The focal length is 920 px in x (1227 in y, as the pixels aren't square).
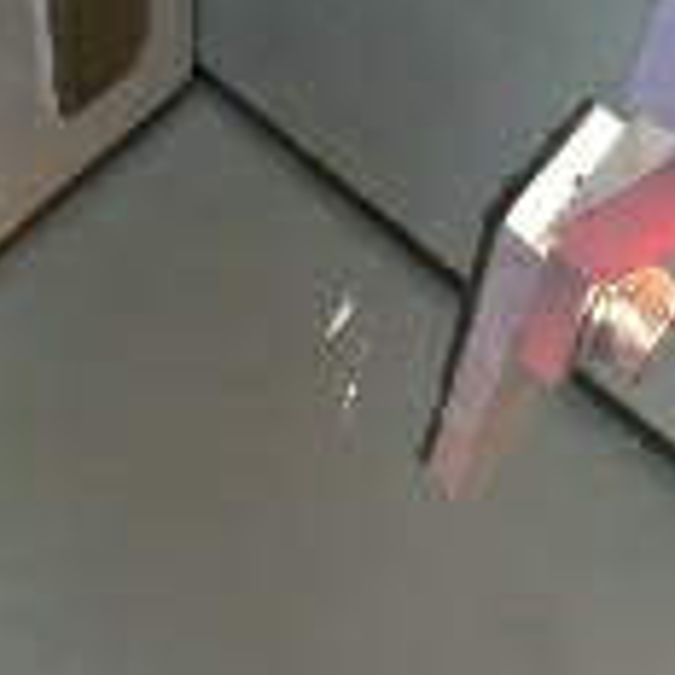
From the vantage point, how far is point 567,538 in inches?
12.43

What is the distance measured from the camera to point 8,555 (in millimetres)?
293

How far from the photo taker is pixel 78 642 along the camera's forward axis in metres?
0.28

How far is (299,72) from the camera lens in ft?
1.31

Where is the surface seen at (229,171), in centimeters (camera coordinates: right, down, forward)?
(-4.7, -5.4, 39.8)

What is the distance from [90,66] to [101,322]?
7.19 inches

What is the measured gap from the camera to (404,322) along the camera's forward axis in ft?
1.18

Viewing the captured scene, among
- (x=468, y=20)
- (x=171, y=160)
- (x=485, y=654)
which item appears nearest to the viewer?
(x=485, y=654)

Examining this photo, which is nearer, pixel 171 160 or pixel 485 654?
pixel 485 654

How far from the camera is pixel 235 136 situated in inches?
16.13

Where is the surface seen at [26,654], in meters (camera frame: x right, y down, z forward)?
(-0.099, 0.076, 0.276)

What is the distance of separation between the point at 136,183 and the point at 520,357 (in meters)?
0.29

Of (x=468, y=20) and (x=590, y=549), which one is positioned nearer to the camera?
(x=590, y=549)

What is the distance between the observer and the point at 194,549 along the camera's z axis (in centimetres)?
30.0

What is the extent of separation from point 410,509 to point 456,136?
0.383 feet

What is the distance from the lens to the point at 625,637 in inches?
11.77

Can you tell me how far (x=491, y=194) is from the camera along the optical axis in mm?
362

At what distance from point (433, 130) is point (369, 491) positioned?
0.12 meters

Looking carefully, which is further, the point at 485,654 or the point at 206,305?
the point at 206,305

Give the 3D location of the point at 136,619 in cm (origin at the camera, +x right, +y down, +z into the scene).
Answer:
(-6.5, 6.8, 28.5)

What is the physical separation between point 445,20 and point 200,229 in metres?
0.11

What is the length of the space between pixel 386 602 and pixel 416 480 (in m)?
0.04

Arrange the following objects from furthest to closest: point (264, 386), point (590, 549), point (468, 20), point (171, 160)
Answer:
point (171, 160) > point (468, 20) > point (264, 386) > point (590, 549)
